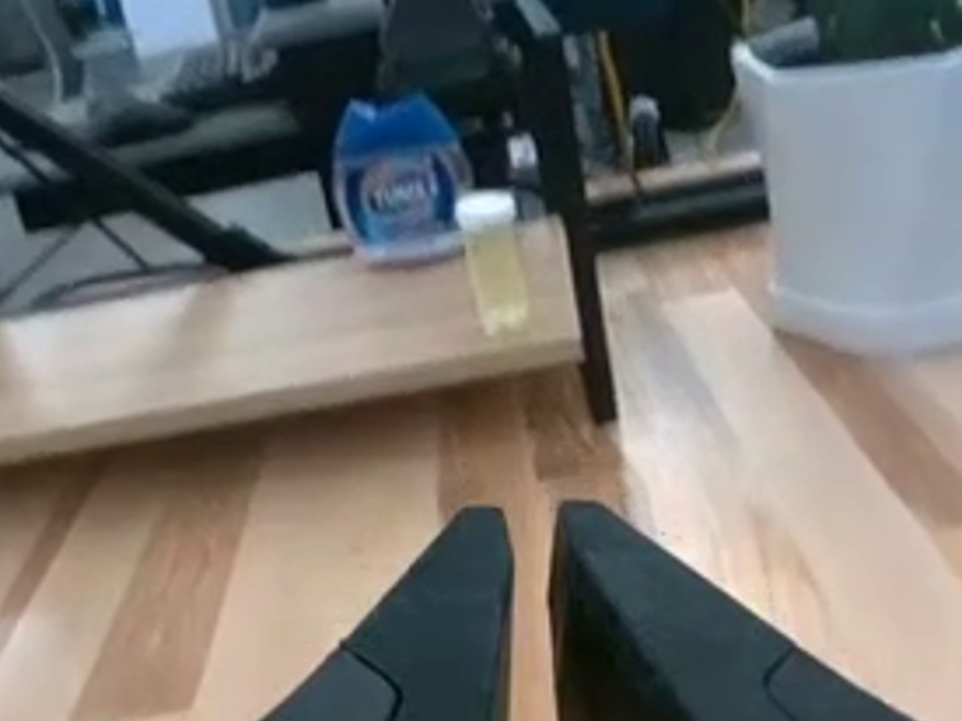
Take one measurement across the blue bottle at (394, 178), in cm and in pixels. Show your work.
Real size ≈ 8.3 cm
Endpoints: (334, 178), (470, 178)
Size in pixels = 470 − 334 = 136 px
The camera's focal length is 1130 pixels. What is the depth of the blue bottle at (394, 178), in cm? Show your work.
Distance from the camera = focal length × real size / size in pixels = 1130 × 8.3 / 136 = 69.0 cm
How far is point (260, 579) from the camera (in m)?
0.492
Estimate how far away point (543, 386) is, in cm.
61.4
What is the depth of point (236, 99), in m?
1.300
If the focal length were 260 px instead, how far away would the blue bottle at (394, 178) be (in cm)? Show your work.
Distance from the camera = focal length × real size / size in pixels = 260 × 8.3 / 136 = 15.9 cm
